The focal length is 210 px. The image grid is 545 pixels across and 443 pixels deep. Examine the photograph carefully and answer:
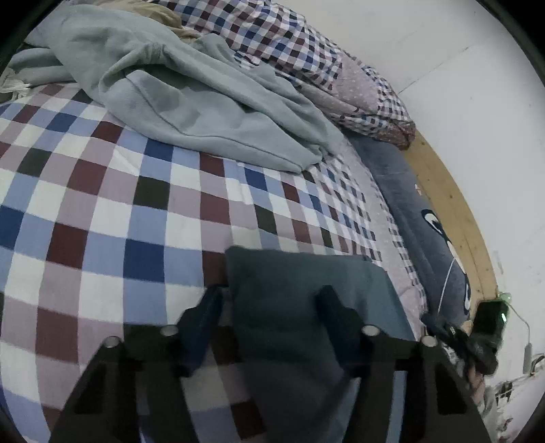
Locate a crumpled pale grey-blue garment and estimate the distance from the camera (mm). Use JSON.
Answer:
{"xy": [191, 99], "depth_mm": 171}

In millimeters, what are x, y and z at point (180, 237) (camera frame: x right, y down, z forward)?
(-56, 0, 126)

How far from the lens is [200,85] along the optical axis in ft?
0.590

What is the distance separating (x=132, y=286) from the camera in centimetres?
9.2

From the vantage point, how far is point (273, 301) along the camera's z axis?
4.85 inches

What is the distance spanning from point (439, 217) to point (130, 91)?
1.184m

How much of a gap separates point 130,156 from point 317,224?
0.689 feet

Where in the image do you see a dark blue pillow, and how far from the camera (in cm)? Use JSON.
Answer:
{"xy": [425, 218], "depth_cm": 64.9}

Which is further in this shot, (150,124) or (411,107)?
(411,107)

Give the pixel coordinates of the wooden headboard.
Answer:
(453, 204)

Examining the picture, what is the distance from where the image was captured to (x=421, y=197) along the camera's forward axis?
28.34 inches

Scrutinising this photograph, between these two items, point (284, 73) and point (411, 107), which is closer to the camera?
point (284, 73)

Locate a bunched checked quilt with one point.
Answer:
(306, 44)

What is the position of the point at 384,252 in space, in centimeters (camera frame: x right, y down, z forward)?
(28.2, 3.8, 45.2)

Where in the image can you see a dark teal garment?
[306,306]

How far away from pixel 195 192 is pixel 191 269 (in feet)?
0.203

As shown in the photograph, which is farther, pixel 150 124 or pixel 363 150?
pixel 363 150

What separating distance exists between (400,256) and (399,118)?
647 mm

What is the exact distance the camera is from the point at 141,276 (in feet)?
0.323

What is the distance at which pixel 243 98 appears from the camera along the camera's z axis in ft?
0.692

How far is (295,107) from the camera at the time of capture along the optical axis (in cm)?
27.2

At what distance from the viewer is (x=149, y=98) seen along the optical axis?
0.127 meters
